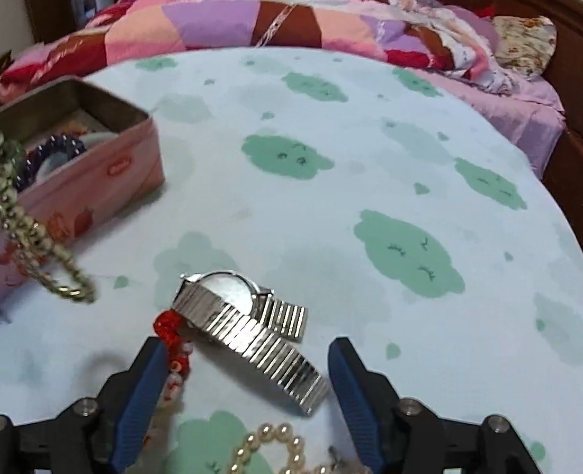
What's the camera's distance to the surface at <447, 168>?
~0.233 meters
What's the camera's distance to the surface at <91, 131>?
~0.222 meters
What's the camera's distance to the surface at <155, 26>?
~0.650 meters
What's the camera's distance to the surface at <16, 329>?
~0.117 meters
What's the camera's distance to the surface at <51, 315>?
~0.126 meters
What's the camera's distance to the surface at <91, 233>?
~0.163 meters
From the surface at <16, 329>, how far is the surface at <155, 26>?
~0.821 meters
